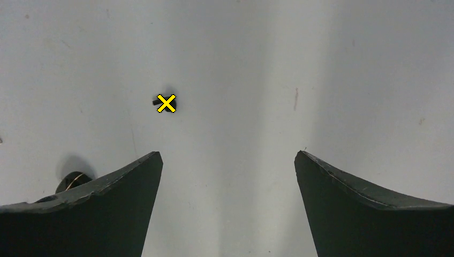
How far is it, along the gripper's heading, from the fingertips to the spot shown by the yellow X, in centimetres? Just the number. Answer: 11.7
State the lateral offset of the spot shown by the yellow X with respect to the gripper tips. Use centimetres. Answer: 7.4 left
